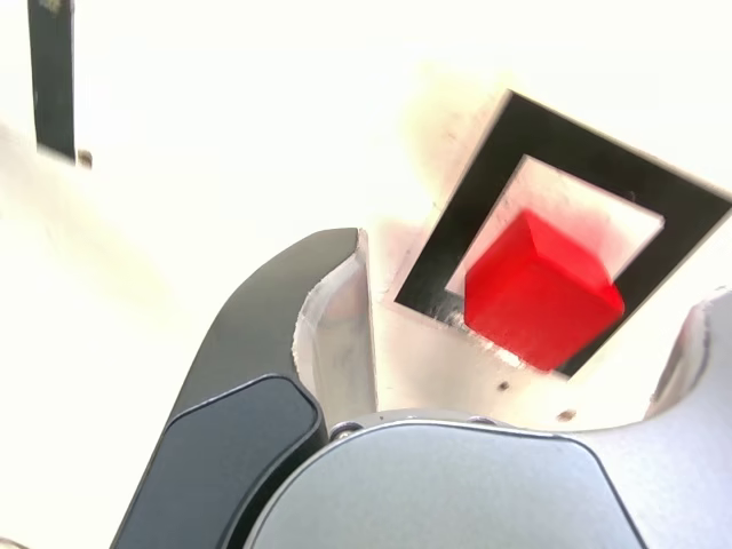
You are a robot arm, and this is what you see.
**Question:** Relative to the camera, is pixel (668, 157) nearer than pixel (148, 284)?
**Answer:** yes

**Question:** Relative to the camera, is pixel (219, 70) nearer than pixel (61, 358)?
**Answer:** yes

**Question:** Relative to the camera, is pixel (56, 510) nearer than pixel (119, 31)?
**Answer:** no

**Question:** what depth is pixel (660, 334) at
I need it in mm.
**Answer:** 201 millimeters

